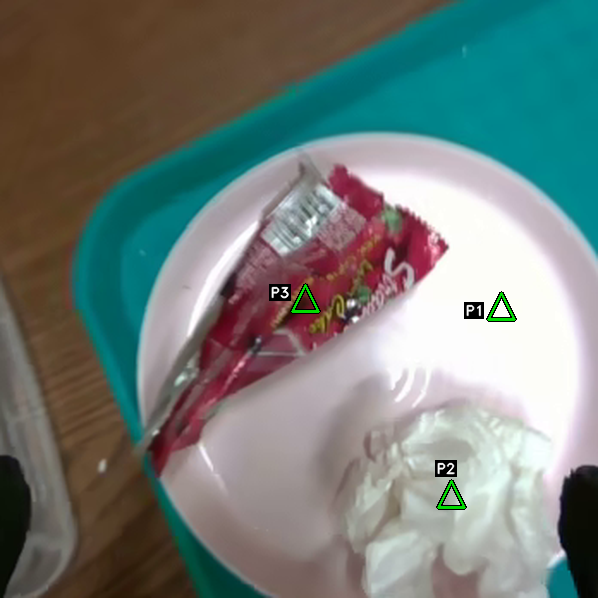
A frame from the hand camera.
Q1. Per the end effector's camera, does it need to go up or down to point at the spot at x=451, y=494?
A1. down

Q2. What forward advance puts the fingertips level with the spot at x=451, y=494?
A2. 7 centimeters

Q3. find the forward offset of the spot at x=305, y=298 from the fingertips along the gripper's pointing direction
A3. 11 centimeters

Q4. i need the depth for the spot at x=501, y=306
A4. 23 centimeters

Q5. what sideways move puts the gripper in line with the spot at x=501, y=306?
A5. 8 centimeters to the right

